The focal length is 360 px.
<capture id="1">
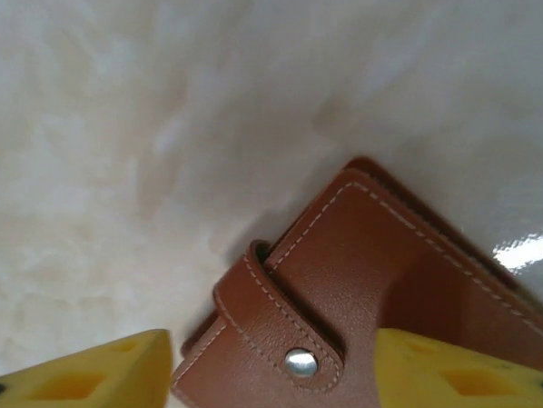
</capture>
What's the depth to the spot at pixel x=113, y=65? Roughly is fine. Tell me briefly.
Maybe 0.12 m.
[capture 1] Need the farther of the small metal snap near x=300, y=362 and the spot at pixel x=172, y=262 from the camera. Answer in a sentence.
It's the spot at pixel x=172, y=262.
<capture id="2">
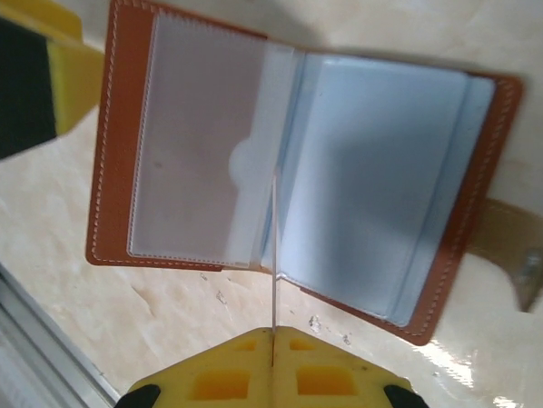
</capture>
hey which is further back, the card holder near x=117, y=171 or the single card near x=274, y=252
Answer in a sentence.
My answer is the single card.
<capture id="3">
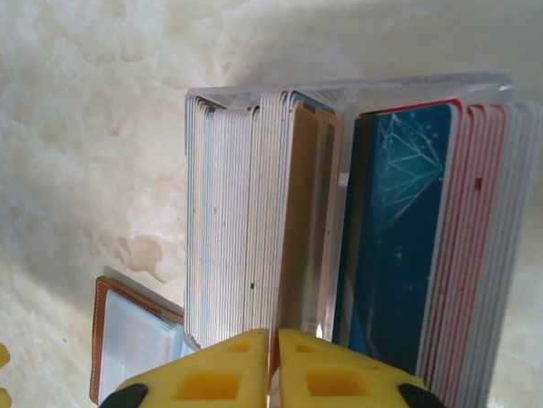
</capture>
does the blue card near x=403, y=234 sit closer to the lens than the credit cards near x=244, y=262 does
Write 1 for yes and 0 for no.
1
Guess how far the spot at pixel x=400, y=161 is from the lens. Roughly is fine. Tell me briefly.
0.08 m.
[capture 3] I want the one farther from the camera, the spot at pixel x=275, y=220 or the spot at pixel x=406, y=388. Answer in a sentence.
The spot at pixel x=275, y=220 sits farther back.
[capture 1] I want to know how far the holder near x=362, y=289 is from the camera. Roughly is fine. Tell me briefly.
Roughly 0.10 m from the viewpoint.
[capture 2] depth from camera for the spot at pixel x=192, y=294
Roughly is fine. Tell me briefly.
0.21 m from the camera.
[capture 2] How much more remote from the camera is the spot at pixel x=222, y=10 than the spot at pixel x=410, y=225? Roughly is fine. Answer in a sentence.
The gap is 0.04 m.
